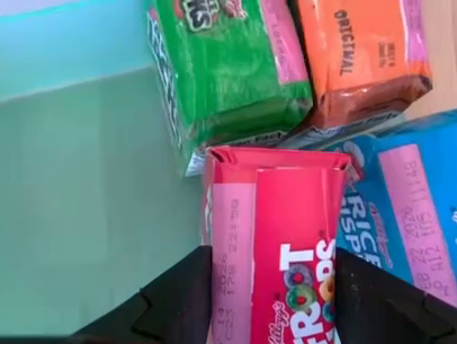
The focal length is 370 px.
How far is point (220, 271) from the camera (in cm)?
9.4
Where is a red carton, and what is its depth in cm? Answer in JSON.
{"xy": [275, 187], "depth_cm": 9.1}
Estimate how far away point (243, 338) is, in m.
0.091
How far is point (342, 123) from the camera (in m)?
0.115
